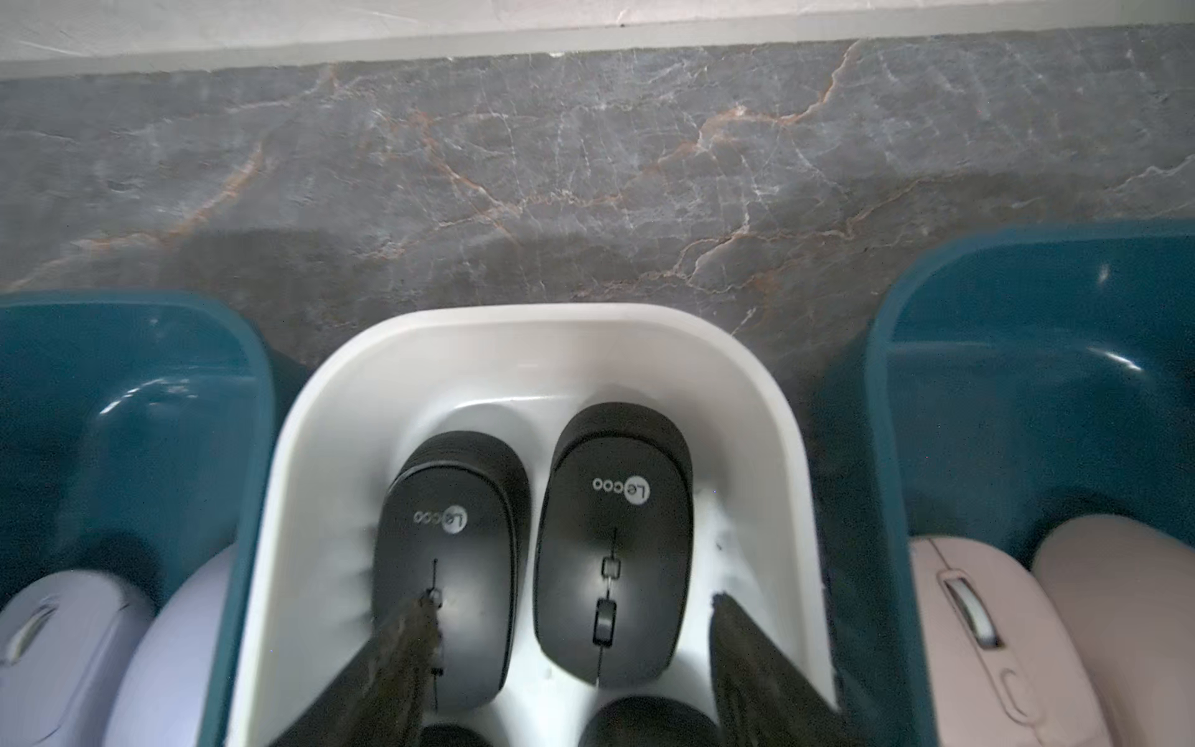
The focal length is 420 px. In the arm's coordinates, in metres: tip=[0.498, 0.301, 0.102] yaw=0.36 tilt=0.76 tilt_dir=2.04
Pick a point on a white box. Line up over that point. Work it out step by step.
White box: at (516, 317)
Going straight down, the gripper lands at: (593, 574)
Offset right in the image ≈ -0.023 m
Offset up in the image ≈ 0.078 m
Image right, in the arm's axes = (cos(yaw), sin(yaw)) = (cos(0.36), sin(0.36)) = (0.936, 0.352)
Image up, in the arm's axes = (-sin(yaw), cos(yaw)) = (-0.352, 0.936)
Move = offset right * image right + offset up * image up = -0.023 * (0.936, 0.352) + 0.078 * (-0.352, 0.936) = (-0.049, 0.065) m
Target = tip + move = (0.498, 0.301) + (-0.049, 0.065) = (0.449, 0.366) m
Distance to move = sqrt((-0.049)^2 + 0.065^2) = 0.081 m
Already lined up (within 0.02 m)? 0.081 >= 0.02, so no
